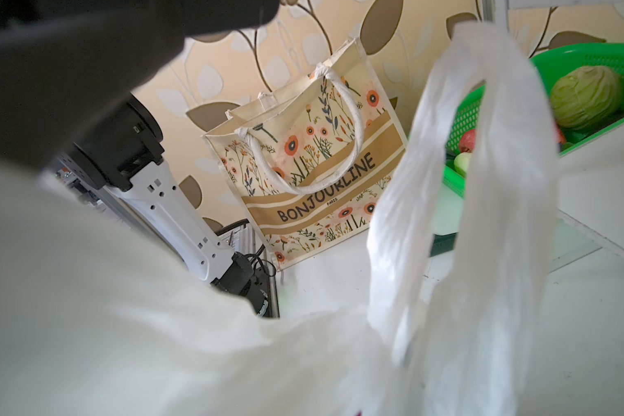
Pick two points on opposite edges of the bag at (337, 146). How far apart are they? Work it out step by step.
Actual size: about 32.4 cm
Edge pixels: (242, 202), (394, 113)
Size in pixels = sqrt((394 - 242)^2 + (202 - 113)^2) = 176 px
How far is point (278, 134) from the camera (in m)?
0.414
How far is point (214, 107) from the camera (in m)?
0.653
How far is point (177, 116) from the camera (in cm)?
64.8
